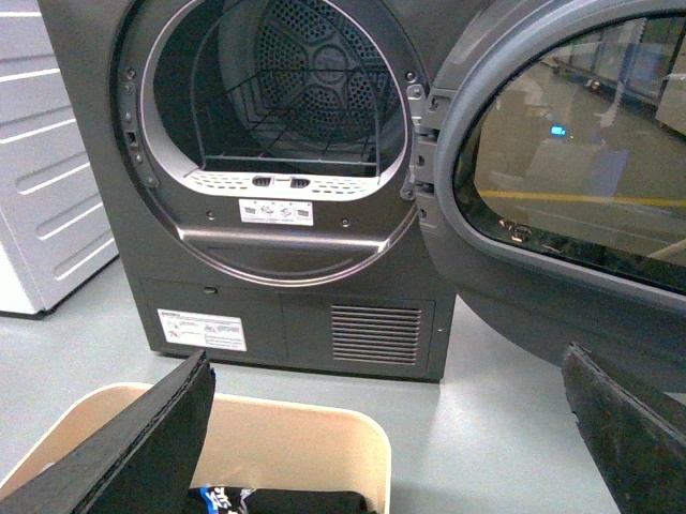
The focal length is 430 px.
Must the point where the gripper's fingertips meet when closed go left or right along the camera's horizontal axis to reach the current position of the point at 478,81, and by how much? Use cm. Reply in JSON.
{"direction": "right", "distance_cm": 12.6}

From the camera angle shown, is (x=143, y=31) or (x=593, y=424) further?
(x=143, y=31)

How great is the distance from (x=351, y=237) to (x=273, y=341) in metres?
0.260

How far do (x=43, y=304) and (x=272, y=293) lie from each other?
2.093ft

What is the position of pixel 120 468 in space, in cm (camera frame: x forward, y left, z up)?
(6.6, 3.5, -3.2)

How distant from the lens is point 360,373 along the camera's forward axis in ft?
2.617

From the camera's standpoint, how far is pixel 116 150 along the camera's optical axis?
0.642 metres

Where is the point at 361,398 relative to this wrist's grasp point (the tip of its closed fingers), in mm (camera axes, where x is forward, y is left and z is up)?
(674, -25, -226)

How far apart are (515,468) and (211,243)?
1.950 ft

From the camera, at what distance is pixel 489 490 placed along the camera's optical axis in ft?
2.039

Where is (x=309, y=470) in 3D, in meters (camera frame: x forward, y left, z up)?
(0.520, 0.042, -0.255)

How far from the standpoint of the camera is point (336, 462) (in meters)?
0.504

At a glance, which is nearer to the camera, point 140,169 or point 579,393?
point 579,393

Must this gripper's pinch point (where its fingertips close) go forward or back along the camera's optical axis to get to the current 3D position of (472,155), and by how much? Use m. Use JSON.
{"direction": "forward", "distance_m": 0.357}

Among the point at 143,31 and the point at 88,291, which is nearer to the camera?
the point at 143,31

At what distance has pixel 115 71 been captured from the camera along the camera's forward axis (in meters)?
0.584

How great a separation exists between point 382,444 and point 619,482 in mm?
383

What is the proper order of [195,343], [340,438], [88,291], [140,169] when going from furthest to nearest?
[88,291] → [195,343] → [140,169] → [340,438]

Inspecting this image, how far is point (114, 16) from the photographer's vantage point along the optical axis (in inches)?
21.33

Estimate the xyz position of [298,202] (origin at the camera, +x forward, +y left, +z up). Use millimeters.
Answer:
(656, 69, 91)

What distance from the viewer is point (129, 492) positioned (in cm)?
6.8

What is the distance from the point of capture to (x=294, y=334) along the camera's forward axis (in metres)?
0.770

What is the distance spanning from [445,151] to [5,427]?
848 millimetres

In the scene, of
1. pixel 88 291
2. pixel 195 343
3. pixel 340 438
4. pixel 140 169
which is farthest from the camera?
pixel 88 291

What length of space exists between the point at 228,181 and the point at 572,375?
2.188ft

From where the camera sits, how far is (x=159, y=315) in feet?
2.606

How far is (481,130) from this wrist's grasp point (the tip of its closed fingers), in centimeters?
40.1
